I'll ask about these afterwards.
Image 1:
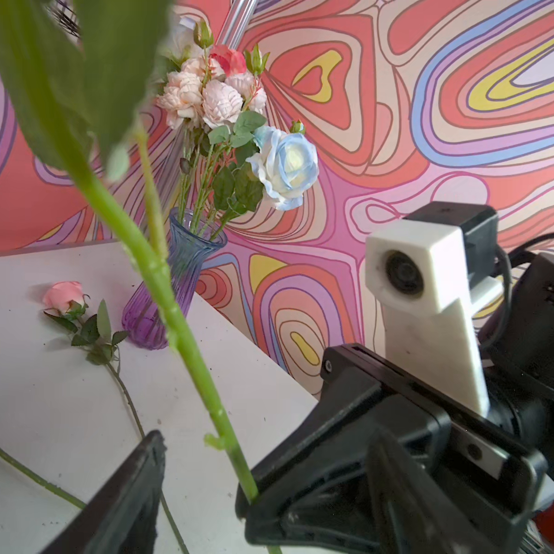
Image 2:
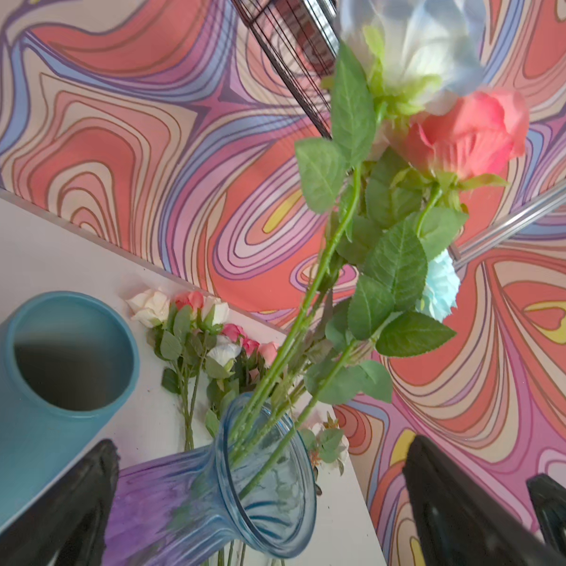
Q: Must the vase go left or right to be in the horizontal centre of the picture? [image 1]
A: Right.
